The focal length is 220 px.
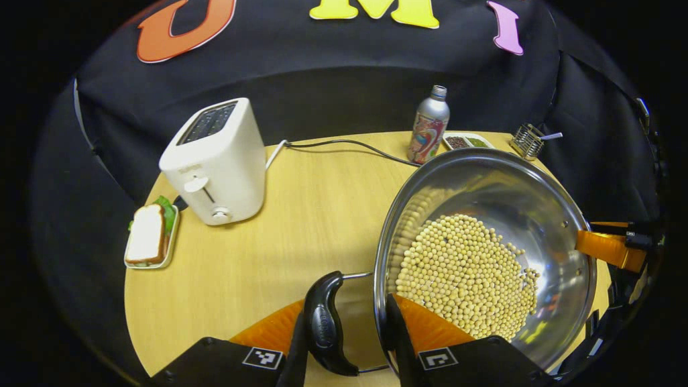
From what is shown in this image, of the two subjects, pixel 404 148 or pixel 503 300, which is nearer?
pixel 503 300

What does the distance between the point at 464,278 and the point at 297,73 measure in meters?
0.539

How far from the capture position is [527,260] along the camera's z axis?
17.7 centimetres

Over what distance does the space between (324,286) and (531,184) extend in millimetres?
247

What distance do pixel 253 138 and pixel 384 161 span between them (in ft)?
0.862

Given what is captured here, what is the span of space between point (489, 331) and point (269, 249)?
307 millimetres

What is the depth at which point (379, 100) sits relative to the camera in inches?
20.84

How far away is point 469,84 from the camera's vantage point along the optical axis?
51.4 centimetres

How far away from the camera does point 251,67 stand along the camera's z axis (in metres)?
0.378

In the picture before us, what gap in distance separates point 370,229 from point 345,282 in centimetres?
10.2

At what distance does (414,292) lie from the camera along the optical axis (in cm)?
16.2

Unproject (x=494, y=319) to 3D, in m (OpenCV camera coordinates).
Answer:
(0.149, 0.140, 0.138)

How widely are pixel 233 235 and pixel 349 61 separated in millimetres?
489

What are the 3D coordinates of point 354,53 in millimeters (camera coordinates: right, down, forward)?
(18, -383, 414)

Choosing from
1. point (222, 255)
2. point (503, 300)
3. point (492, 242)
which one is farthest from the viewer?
point (222, 255)

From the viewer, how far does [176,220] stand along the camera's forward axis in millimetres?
306

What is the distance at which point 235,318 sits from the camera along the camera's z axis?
21.4 cm

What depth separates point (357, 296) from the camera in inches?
9.49

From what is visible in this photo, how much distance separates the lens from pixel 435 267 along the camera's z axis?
0.177 metres

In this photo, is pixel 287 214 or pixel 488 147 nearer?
pixel 287 214

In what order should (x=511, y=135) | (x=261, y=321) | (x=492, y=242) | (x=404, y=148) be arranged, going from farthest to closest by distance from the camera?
(x=511, y=135)
(x=404, y=148)
(x=492, y=242)
(x=261, y=321)

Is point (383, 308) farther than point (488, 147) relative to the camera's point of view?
No

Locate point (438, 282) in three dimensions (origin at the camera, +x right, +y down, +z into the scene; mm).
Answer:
(86, 92, 168)
